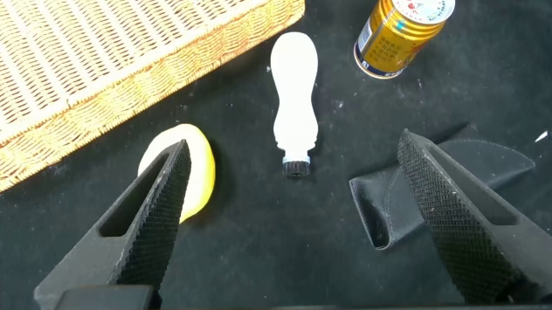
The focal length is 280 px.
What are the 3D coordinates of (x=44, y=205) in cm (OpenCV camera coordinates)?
(-22.4, 4.9, 26.7)

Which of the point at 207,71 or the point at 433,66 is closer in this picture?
the point at 207,71

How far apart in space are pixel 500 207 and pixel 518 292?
23mm

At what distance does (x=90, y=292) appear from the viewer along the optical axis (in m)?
0.060

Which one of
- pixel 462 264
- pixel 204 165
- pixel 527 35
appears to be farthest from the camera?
pixel 527 35

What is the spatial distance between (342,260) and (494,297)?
8.46 inches

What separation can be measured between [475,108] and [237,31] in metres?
0.284

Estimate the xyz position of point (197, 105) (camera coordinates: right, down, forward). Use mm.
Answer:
(-85, -54, 305)

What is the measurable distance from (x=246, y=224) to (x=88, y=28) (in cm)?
28.1

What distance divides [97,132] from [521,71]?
19.38 inches

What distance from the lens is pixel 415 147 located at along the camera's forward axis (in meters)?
0.106

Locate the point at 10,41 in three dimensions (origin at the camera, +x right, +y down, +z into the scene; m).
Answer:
(-0.289, -0.124, 0.300)

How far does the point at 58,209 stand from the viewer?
0.876 feet

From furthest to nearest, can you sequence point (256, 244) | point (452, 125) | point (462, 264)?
1. point (452, 125)
2. point (256, 244)
3. point (462, 264)

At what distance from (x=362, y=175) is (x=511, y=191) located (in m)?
0.161

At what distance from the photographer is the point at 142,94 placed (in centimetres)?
27.6

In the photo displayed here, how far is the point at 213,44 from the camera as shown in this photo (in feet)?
0.925

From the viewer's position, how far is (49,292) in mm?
61

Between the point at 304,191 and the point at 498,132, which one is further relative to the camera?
the point at 498,132

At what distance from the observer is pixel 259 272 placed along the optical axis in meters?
0.265

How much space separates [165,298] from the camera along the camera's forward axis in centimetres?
25.4

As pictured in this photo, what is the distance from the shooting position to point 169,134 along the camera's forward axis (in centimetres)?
25.3

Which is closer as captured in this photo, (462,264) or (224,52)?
(462,264)
